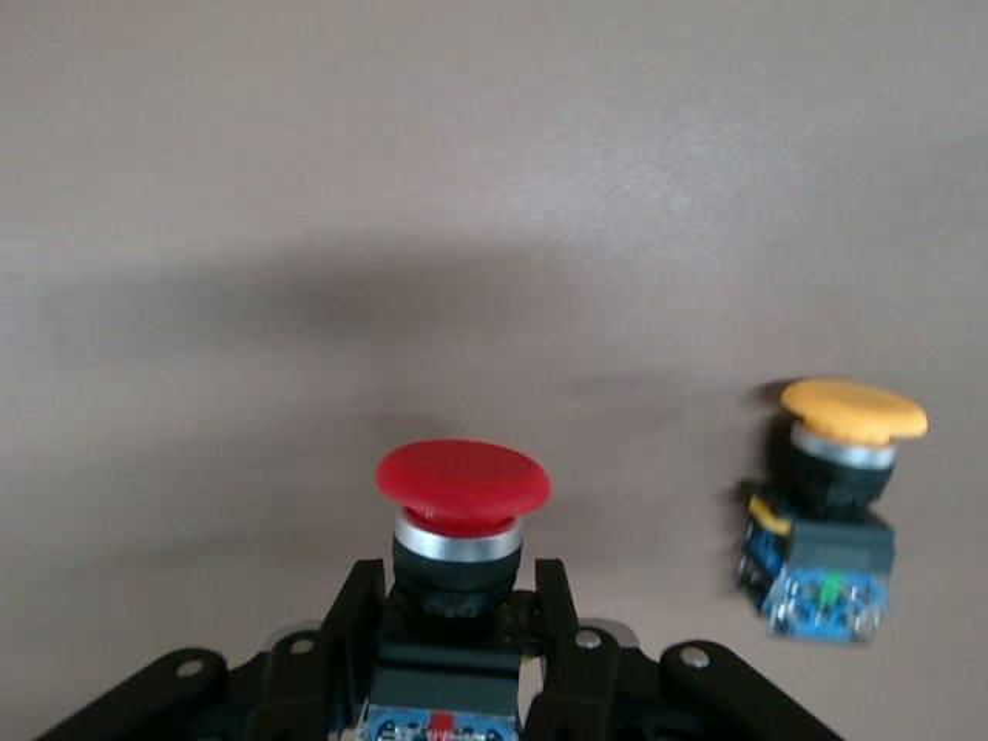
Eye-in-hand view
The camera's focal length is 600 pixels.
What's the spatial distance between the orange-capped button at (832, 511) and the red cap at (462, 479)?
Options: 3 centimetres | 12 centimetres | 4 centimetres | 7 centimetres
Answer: 12 centimetres
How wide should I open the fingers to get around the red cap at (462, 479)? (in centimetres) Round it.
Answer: 4 centimetres
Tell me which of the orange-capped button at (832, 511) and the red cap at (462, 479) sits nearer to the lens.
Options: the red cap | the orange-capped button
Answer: the red cap
